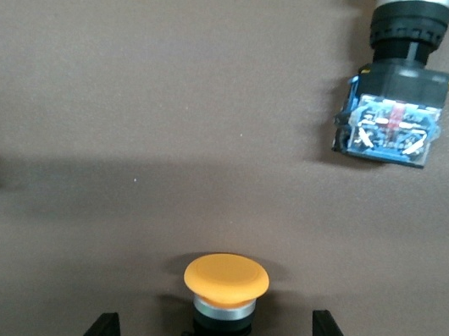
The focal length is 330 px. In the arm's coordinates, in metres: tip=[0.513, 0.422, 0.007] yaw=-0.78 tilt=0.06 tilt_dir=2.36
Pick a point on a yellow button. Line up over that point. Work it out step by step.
Yellow button: at (228, 280)
Where the gripper would land: (216, 318)
Error right in the image ≈ 0.007 m
Error up in the image ≈ 0.025 m
Image right, in the arm's axes = (cos(yaw), sin(yaw)) = (cos(-0.78), sin(-0.78)) = (0.711, -0.703)
Image up, in the arm's axes = (-sin(yaw), cos(yaw)) = (0.703, 0.711)
Move = error right · image right + error up · image up = 0.007 · (0.711, -0.703) + 0.025 · (0.703, 0.711) = (0.023, 0.013) m
New position = tip + move = (0.513, 0.422) + (0.023, 0.013) = (0.536, 0.435) m
Length of the move = √(0.023² + 0.013²) = 0.026 m
Already lined up (within 0.02 m)? 0.026 ≥ 0.02, so no
